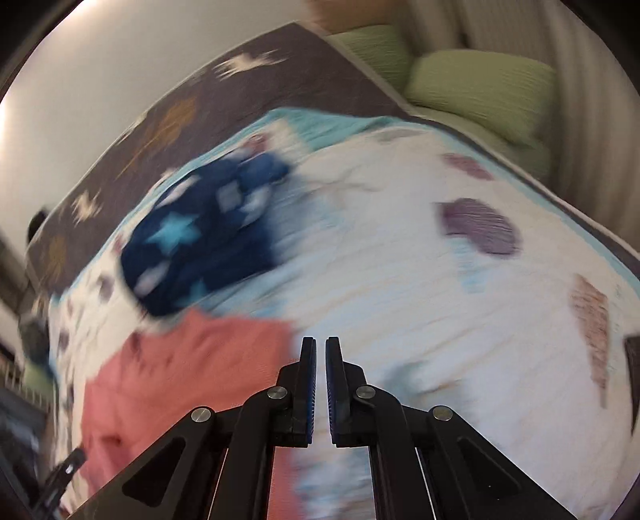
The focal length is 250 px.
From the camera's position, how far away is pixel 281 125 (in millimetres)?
591

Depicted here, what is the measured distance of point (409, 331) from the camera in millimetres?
162

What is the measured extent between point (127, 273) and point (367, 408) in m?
0.27

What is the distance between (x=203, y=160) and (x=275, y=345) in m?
0.68

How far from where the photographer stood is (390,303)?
0.18 metres

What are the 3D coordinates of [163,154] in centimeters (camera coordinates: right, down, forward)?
(-56.7, -45.0, 66.3)

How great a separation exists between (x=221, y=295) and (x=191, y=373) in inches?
3.31

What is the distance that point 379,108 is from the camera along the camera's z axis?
58.7 cm

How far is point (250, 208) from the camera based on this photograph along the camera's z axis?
0.723ft

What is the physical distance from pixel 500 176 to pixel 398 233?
264mm

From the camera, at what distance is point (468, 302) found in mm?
171

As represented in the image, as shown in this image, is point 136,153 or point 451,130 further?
point 136,153

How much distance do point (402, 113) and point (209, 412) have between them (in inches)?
30.87

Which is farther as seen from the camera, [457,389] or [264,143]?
[264,143]

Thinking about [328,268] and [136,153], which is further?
[136,153]

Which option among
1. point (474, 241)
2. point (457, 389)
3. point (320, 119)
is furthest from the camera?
point (320, 119)

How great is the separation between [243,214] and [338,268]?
101 millimetres

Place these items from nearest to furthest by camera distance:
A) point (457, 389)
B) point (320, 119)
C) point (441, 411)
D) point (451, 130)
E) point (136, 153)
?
point (441, 411) < point (457, 389) < point (451, 130) < point (320, 119) < point (136, 153)

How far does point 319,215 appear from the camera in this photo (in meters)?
0.28

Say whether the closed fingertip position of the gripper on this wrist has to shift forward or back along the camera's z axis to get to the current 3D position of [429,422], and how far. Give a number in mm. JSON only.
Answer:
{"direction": "back", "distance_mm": 68}

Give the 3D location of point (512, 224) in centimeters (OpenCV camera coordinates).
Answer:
(23.3, -6.8, 22.8)

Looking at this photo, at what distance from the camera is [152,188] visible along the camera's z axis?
24.88 inches

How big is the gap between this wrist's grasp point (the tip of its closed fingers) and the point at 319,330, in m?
0.05

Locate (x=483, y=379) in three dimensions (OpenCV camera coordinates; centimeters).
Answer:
(10.6, 6.5, 12.6)

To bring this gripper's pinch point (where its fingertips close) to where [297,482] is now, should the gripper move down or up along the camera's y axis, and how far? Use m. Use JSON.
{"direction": "down", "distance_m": 0.080}

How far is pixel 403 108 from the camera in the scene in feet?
1.90

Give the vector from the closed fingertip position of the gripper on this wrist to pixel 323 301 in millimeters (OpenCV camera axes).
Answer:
(0, -19, 67)
